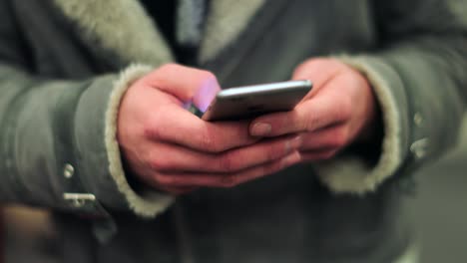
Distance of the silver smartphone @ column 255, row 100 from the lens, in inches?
20.3 inches

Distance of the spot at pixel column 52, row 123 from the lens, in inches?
26.1 inches

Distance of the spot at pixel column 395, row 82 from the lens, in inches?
27.0 inches

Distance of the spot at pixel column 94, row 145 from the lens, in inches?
25.0 inches

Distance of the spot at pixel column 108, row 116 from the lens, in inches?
24.7 inches

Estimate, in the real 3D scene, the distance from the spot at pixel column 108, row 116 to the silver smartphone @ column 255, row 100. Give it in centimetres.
16.9 centimetres

